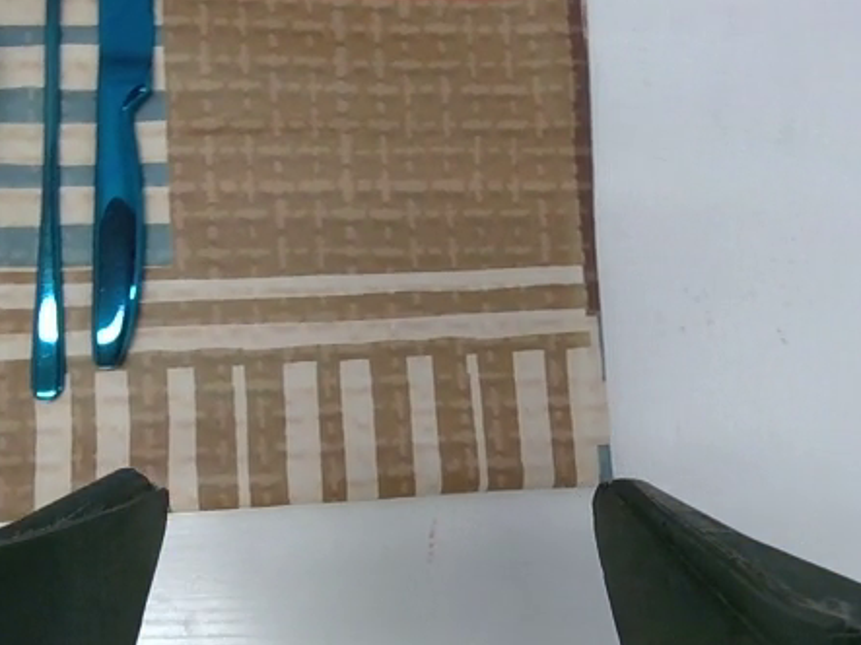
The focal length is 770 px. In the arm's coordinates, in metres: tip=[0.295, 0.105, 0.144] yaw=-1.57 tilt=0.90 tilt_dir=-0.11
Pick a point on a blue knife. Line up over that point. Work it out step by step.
Blue knife: pixel (129, 4)
Going straight down, the gripper lands at: (332, 458)
Offset right in the picture: about -0.077 m
Offset up in the picture: about 0.166 m
Picture right, in the arm's axes = (cos(yaw), sin(yaw)) = (cos(-1.57), sin(-1.57)) = (0.001, -1.000)
Picture up, in the arm's axes = (-sin(yaw), cos(yaw)) = (1.000, 0.001)
Move = offset right * picture right + offset up * picture up = -0.077 * (0.001, -1.000) + 0.166 * (1.000, 0.001) = (0.166, 0.077) m
Target = tip + move = (0.295, 0.105) + (0.166, 0.077) = (0.461, 0.182) m
Length of the move = sqrt(0.166^2 + 0.077^2) = 0.183 m
Already lined up (within 0.02 m)? 0.183 >= 0.02, so no
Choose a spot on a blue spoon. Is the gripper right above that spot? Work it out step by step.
Blue spoon: pixel (51, 315)
Going straight down, the gripper lands at: (332, 458)
Offset right in the picture: about -0.101 m
Offset up in the picture: about 0.051 m
Picture right, in the arm's axes = (cos(yaw), sin(yaw)) = (cos(-1.57), sin(-1.57)) = (0.001, -1.000)
Picture up, in the arm's axes = (-sin(yaw), cos(yaw)) = (1.000, 0.001)
Move = offset right * picture right + offset up * picture up = -0.101 * (0.001, -1.000) + 0.051 * (1.000, 0.001) = (0.051, 0.101) m
Target = tip + move = (0.295, 0.105) + (0.051, 0.101) = (0.346, 0.206) m
Length of the move = sqrt(0.051^2 + 0.101^2) = 0.113 m
Lined up (within 0.02 m)? 0.113 >= 0.02, so no
